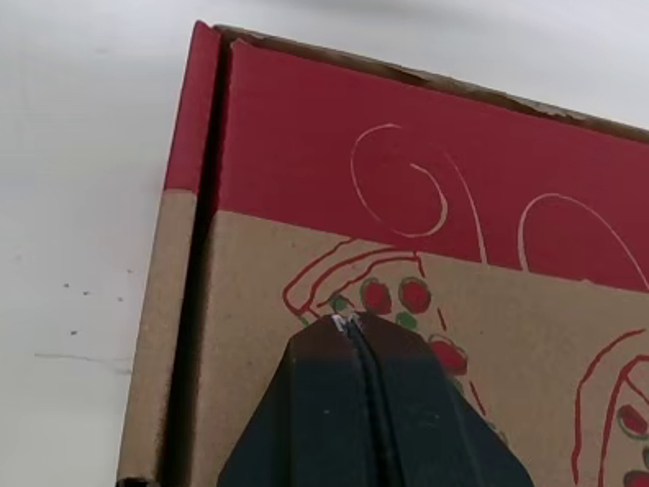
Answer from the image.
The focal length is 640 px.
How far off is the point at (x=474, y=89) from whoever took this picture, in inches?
6.1 inches
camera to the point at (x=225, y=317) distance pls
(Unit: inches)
3.9 inches
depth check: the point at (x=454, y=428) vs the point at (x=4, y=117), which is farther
the point at (x=4, y=117)
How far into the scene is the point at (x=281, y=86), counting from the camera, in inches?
5.3 inches
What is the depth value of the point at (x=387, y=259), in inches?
4.7 inches
